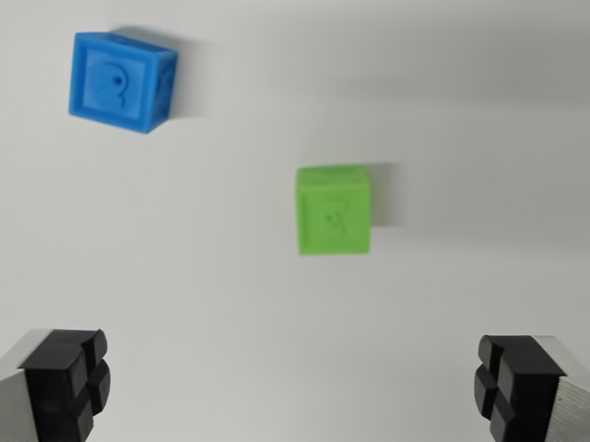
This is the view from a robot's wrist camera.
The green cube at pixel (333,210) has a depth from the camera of 33.6 cm.
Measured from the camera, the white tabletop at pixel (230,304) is 42.3 cm away.
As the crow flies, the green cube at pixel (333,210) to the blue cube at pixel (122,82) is 16.6 cm.
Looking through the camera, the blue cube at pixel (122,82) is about 30.9 cm away.
